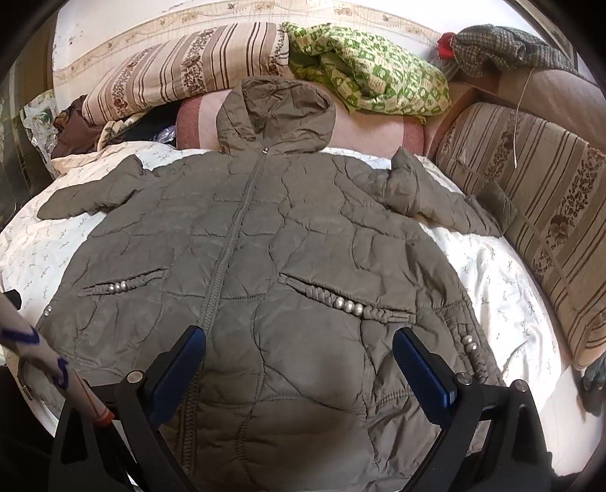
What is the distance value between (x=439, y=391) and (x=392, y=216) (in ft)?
0.930

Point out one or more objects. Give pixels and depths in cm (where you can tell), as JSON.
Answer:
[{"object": "olive quilted hooded jacket", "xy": [273, 242], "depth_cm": 26.6}, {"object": "green patterned blanket", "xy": [371, 76], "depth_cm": 42.7}, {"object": "pink cushion", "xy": [371, 133], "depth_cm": 59.8}, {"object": "striped bolster", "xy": [530, 197]}]

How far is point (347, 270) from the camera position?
9.13 inches

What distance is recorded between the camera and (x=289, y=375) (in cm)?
15.4

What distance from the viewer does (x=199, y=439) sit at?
0.113 m

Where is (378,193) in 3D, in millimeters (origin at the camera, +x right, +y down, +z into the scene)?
(135, -117, 370)

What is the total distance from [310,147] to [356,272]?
390 millimetres

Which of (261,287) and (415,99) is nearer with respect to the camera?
(261,287)

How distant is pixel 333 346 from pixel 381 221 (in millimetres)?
196

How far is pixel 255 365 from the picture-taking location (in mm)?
157

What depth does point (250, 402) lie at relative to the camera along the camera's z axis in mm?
137

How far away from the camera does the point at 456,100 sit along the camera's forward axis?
0.495 meters

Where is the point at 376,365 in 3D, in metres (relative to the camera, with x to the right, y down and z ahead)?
(0.063, 0.086, 0.172)

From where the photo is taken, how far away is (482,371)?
13.4cm

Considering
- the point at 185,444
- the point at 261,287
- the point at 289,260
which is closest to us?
the point at 185,444

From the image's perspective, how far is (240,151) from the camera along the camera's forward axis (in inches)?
18.46

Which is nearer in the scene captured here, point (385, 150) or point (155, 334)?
point (155, 334)

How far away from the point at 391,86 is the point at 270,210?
0.478 m
